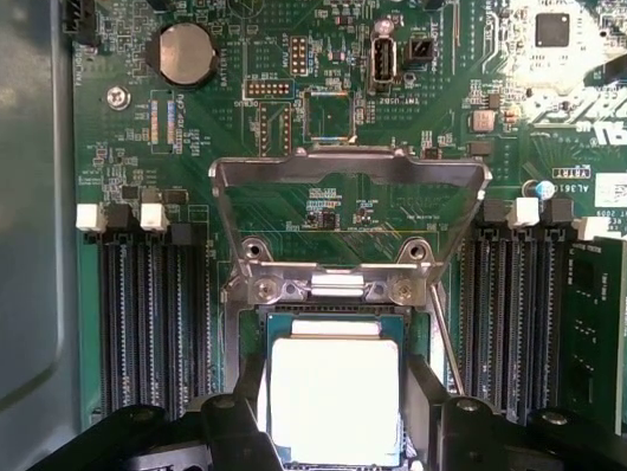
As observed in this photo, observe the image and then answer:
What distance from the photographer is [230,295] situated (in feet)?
0.52

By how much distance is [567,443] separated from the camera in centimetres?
8.8

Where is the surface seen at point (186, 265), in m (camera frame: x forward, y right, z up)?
(0.160, -0.044, -0.010)

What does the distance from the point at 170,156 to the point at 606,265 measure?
0.14 m

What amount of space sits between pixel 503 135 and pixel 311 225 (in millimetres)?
72

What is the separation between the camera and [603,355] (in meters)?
0.14

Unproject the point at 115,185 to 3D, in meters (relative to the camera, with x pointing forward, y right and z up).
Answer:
(0.161, -0.070, 0.018)

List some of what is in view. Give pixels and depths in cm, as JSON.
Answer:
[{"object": "cpu", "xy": [335, 395], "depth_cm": 15.8}, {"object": "raised metal load plate", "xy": [348, 187], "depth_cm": 16.0}, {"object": "memory stick", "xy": [595, 328], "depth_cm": 14.1}]

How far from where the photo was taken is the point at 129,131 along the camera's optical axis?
0.16 meters

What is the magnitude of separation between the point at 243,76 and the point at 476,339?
0.12m

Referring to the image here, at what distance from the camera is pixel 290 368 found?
6.21 inches

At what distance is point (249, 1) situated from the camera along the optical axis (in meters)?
0.15

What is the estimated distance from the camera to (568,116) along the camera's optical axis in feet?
0.52

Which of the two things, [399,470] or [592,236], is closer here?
[592,236]

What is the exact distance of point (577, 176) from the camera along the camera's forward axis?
159 mm
